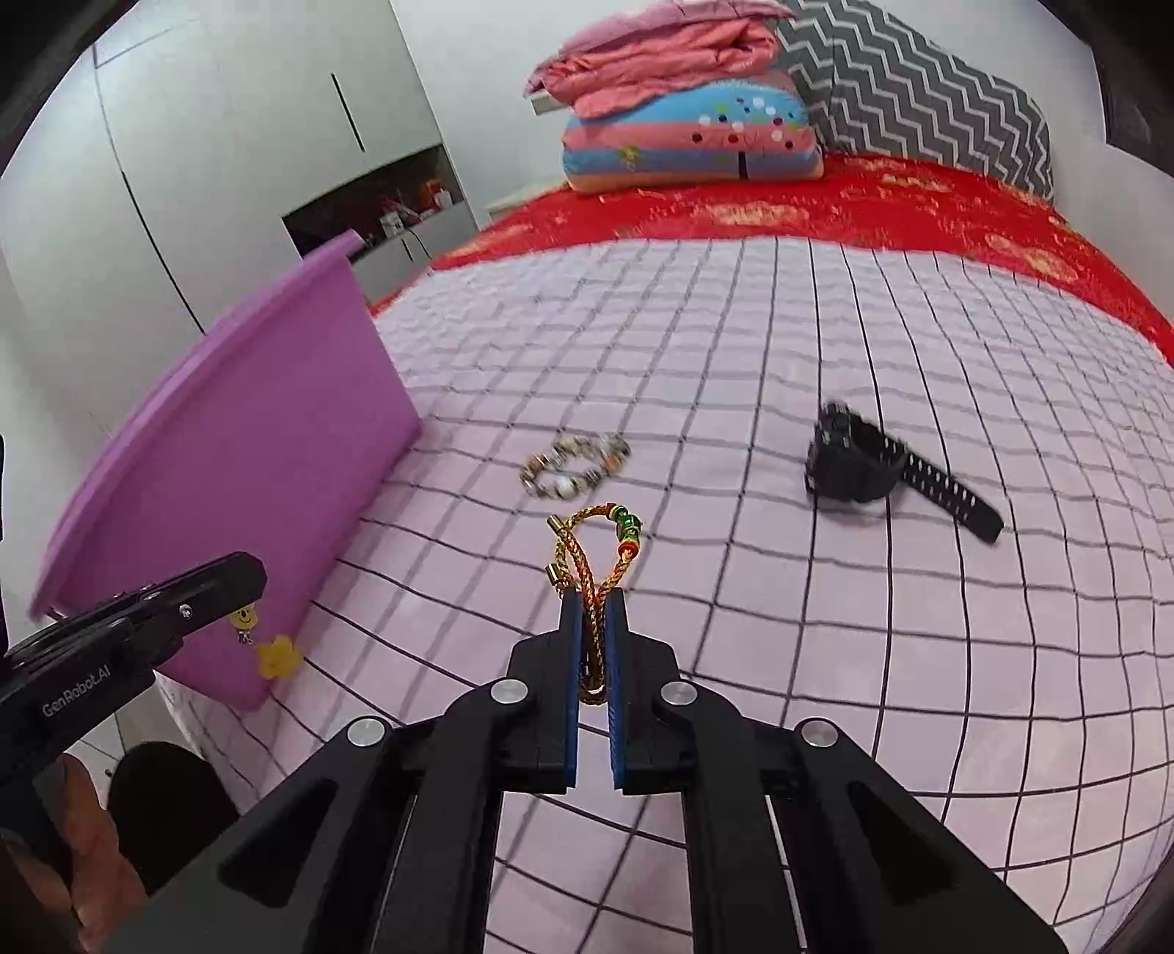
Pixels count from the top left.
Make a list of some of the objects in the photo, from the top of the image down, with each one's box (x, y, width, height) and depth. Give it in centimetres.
- black wristwatch: [805, 402, 199, 141], 21.2 cm
- beaded bracelet: [519, 434, 111, 66], 31.4 cm

